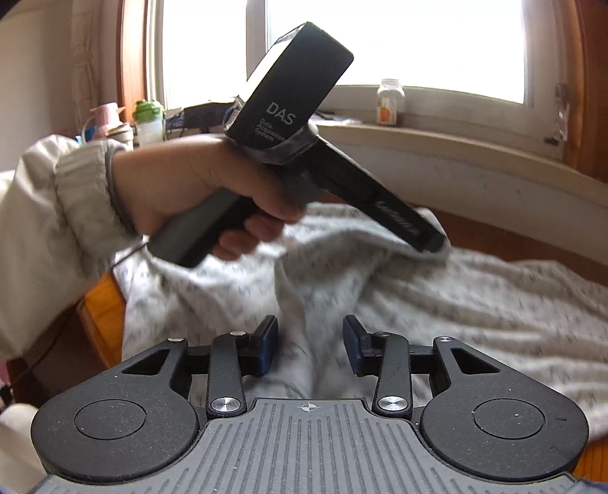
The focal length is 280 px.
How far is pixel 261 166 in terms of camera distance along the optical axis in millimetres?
159

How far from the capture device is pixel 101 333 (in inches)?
7.79

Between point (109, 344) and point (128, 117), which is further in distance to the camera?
point (128, 117)

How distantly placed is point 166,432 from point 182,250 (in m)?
0.150

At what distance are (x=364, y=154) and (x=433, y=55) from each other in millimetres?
239

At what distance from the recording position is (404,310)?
0.676ft

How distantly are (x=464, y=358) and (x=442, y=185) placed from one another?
360 millimetres

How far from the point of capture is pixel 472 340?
17.6cm

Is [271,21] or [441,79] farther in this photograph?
[271,21]

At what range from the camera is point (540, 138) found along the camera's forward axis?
1.050ft

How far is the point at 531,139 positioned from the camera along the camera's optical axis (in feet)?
1.091

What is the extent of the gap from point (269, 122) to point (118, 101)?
1227 millimetres

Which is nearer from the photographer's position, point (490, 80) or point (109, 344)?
point (109, 344)

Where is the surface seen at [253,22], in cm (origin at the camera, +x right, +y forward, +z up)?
(-14.4, 53.3, 56.7)

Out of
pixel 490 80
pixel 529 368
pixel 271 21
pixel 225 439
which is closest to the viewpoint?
pixel 225 439

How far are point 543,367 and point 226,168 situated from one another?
0.251 meters

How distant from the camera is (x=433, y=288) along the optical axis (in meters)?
0.228

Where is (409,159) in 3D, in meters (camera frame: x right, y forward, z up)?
(0.146, 0.396, 0.137)

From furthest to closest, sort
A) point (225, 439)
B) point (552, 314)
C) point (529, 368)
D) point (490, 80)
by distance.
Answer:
point (490, 80) > point (552, 314) > point (529, 368) > point (225, 439)

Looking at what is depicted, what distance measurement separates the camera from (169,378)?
0.063 meters

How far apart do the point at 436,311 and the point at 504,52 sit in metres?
0.455

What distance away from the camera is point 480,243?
31.5 centimetres

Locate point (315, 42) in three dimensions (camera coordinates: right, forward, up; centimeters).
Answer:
(0.2, 11.6, 10.4)
